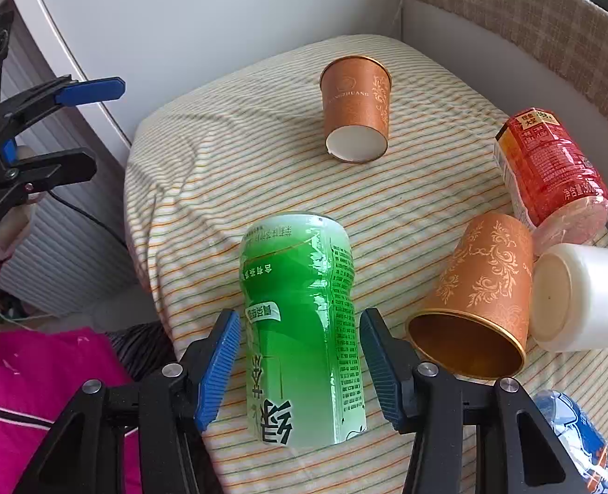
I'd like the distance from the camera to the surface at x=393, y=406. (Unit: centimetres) approximately 7.1 cm
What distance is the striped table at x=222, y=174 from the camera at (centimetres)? approximately 25.8 cm
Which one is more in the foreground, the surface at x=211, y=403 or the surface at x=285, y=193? the surface at x=211, y=403
